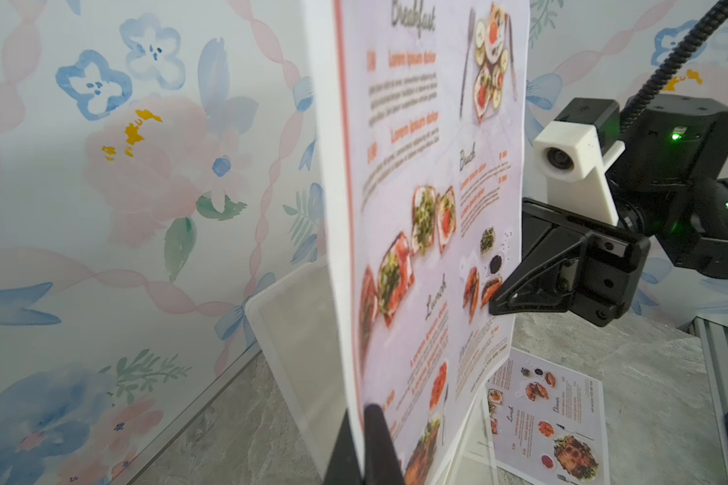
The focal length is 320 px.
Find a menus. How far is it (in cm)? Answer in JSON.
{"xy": [545, 402], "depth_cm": 54.1}
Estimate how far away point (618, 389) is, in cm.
55.9
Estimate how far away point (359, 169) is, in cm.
7.1
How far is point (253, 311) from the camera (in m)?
0.328
